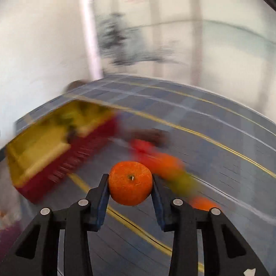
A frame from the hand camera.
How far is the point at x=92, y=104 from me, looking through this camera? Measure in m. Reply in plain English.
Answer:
The distance from the camera to the point at x=92, y=104 is 0.287 meters.
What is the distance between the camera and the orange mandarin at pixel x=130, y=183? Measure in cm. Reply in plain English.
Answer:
Seen from the camera, the orange mandarin at pixel x=130, y=183 lies at a depth of 9.1 centimeters.
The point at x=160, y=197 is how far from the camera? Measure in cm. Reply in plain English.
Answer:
The point at x=160, y=197 lies at roughly 8.1 centimeters from the camera.
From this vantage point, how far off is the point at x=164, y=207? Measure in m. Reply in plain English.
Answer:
The point at x=164, y=207 is at a depth of 0.071 meters.
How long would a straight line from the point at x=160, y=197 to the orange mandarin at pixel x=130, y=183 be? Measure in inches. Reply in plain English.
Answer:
The 3D distance between the point at x=160, y=197 and the orange mandarin at pixel x=130, y=183 comes to 1.0 inches.
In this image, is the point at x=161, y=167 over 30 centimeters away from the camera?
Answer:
No.
